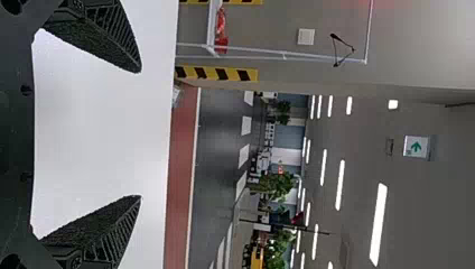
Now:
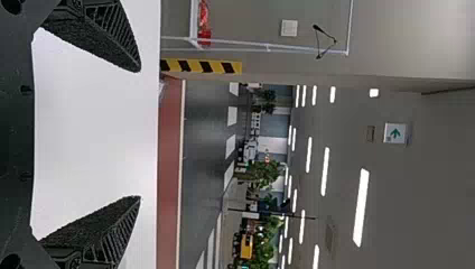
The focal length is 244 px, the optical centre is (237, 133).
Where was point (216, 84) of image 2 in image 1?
[231, 92]
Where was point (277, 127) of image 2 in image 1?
[291, 138]
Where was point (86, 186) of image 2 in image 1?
[93, 175]
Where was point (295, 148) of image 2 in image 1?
[309, 160]
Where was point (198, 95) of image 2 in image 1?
[213, 103]
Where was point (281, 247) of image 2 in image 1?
[293, 262]
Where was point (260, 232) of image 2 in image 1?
[271, 245]
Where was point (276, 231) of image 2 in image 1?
[287, 245]
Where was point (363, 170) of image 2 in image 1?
[381, 185]
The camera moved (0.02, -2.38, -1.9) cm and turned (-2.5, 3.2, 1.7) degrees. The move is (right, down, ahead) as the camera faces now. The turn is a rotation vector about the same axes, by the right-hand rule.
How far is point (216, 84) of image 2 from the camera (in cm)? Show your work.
Match in image 1: (231, 92)
Lens distortion: small
Corrected for the turn = (231, 92) rotated by (2.5, -3.2, -1.7) degrees = (216, 81)
Disparity in y = 81 - 84 = -3 px, too small to triangulate
Estimated depth ≈ 490.9 cm
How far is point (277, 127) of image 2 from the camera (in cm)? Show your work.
Match in image 1: (291, 138)
Lens distortion: small
Corrected for the turn = (291, 138) rotated by (2.5, -3.2, -1.7) degrees = (277, 126)
Disparity in y = 126 - 127 = -1 px, too small to triangulate
Estimated depth ≈ 1126.4 cm
